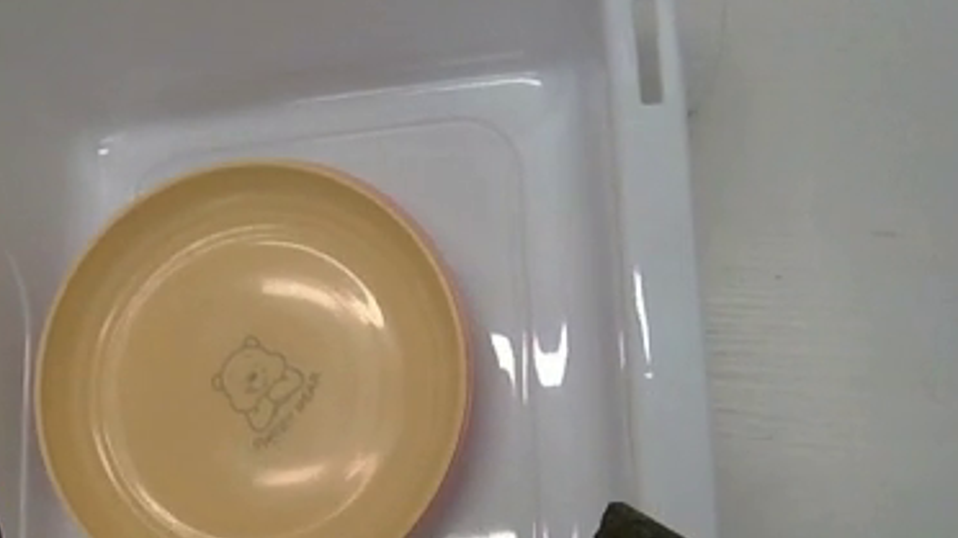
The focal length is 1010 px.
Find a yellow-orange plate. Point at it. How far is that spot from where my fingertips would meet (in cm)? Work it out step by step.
Where the fingertips would meet: pixel (292, 526), depth ~ 14.9 cm
Yellow-orange plate: pixel (258, 374), depth ~ 45.8 cm
Forward = object depth - fingertip depth = 45.8 - 14.9 = 30.9 cm
Right of the fingertips ~ -2.8 cm
Down from the fingertips ~ -3.5 cm
Distance = sqrt(forward**2 + right**2 + down**2) = sqrt(30.9**2 + (-2.8)**2 + (-3.5)**2) = 31.2 cm
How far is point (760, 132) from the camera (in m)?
0.44
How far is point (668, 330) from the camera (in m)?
0.30
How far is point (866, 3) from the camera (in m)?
0.43
